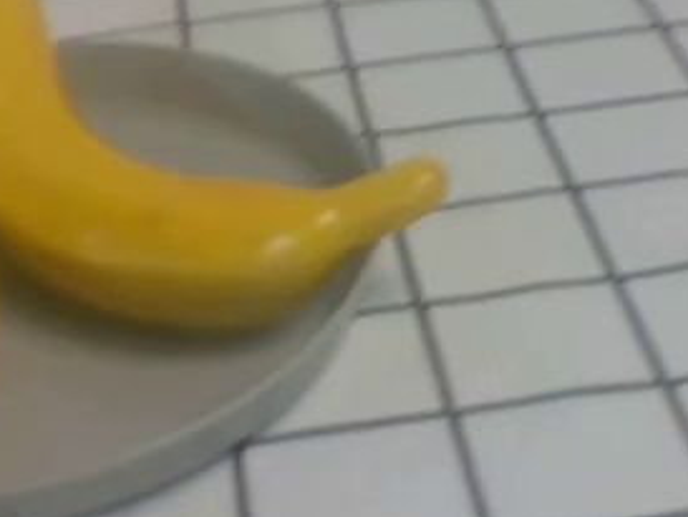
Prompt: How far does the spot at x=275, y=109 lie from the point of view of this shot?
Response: 432 mm

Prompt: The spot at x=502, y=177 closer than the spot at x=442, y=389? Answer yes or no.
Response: no

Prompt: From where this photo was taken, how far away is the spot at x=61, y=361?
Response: 363 mm

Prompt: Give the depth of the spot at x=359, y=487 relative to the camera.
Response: 321 mm

